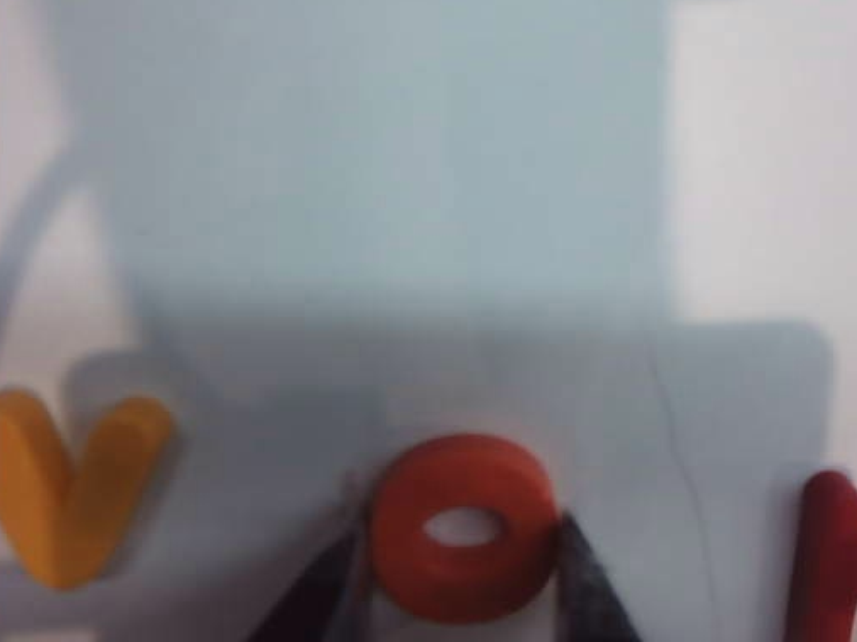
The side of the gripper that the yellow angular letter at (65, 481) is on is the left.
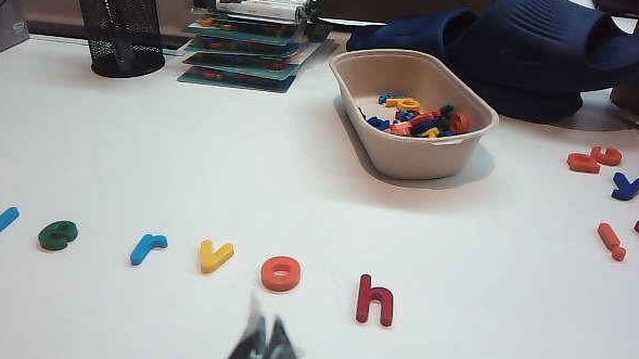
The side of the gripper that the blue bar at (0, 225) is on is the left.
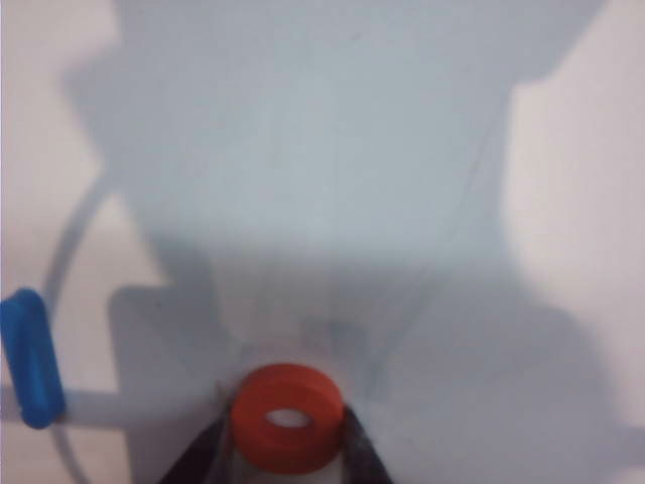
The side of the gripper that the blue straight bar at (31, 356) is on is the left.
